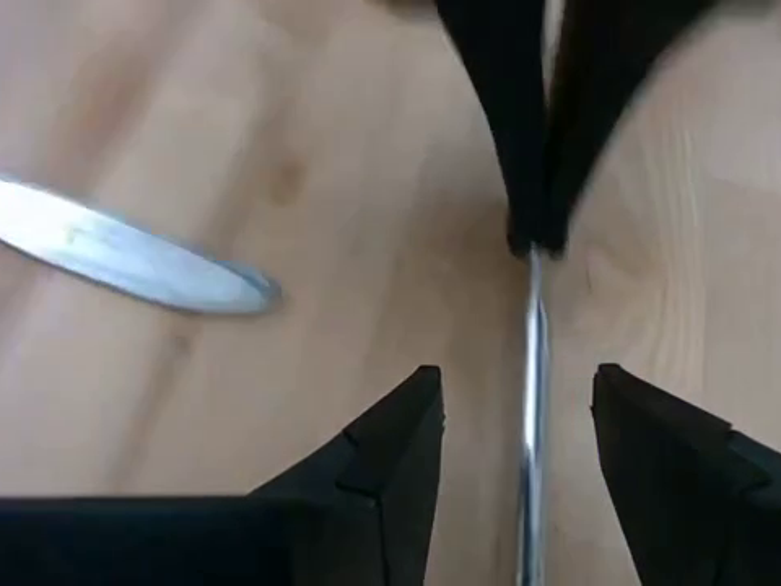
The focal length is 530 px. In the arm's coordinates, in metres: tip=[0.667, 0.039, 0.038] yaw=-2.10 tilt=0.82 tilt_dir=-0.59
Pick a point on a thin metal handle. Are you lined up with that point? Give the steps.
Thin metal handle: at (537, 349)
Where the gripper would land if lowered straight down: (498, 424)
Gap right in the image ≈ 0.012 m
Gap up in the image ≈ 0.022 m
Image right, in the arm's axes = (cos(yaw), sin(yaw)) = (cos(-2.10), sin(-2.10)) = (-0.505, -0.863)
Image up, in the arm's axes = (-sin(yaw), cos(yaw)) = (0.863, -0.505)
Move = gap right * image right + gap up * image up = 0.012 * (-0.505, -0.863) + 0.022 * (0.863, -0.505) = (0.013, -0.021) m
Goal = tip + move = (0.667, 0.039) + (0.013, -0.021) = (0.680, 0.018) m
Length of the move = sqrt(0.013^2 + (-0.021)^2) = 0.025 m
Lined up (within 0.02 m)? 0.025 >= 0.02, so no
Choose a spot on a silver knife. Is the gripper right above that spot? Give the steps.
Silver knife: at (78, 238)
Where the gripper would land if lowered straight down: (498, 424)
Gap right in the image ≈ -0.122 m
Gap up in the image ≈ 0.050 m
Image right, in the arm's axes = (cos(yaw), sin(yaw)) = (cos(-2.10), sin(-2.10)) = (-0.505, -0.863)
Image up, in the arm's axes = (-sin(yaw), cos(yaw)) = (0.863, -0.505)
Move = gap right * image right + gap up * image up = -0.122 * (-0.505, -0.863) + 0.050 * (0.863, -0.505) = (0.105, 0.080) m
Goal = tip + move = (0.667, 0.039) + (0.105, 0.080) = (0.772, 0.119) m
Length of the move = sqrt(0.105^2 + 0.080^2) = 0.132 m
Lined up (within 0.02 m)? 0.132 >= 0.02, so no
